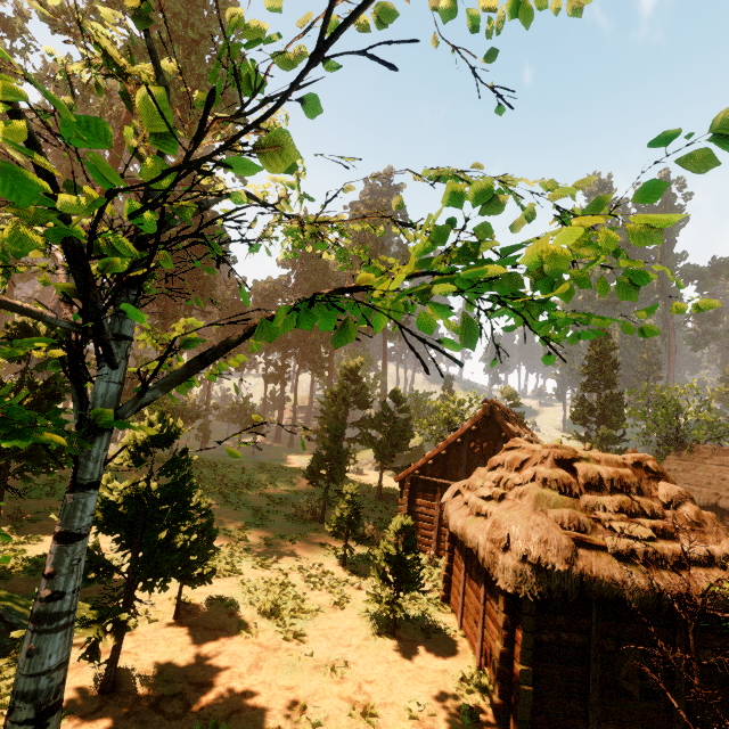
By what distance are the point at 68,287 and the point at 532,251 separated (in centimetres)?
512

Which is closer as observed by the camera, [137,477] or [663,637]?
[663,637]

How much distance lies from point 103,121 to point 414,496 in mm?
19500

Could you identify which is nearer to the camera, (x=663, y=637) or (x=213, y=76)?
(x=213, y=76)

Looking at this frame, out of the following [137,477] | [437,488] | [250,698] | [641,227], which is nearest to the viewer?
[641,227]

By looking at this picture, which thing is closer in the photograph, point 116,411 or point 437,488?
point 116,411

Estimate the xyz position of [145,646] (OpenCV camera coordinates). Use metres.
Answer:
(-5.87, 7.55, 9.77)

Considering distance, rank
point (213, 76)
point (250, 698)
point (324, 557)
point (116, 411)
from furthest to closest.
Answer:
point (324, 557) → point (250, 698) → point (116, 411) → point (213, 76)

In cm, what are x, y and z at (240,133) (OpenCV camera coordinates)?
(-70, -130, 206)

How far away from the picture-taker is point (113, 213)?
115 inches

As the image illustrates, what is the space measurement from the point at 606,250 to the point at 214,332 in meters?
53.6

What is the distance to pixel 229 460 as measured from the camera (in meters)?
36.4

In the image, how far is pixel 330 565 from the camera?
16.5 meters

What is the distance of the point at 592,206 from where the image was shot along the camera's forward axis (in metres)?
3.39

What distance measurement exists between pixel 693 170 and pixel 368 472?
43.2 m

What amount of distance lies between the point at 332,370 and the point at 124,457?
49.9m

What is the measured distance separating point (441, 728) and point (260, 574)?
28.7 ft

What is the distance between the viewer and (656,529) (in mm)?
9297

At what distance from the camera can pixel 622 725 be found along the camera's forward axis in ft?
27.9

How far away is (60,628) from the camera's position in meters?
3.94

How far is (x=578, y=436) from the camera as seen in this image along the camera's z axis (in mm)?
52469

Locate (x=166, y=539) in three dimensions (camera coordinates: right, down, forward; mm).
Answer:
(-5223, 4621, 9633)

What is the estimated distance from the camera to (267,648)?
1040 cm
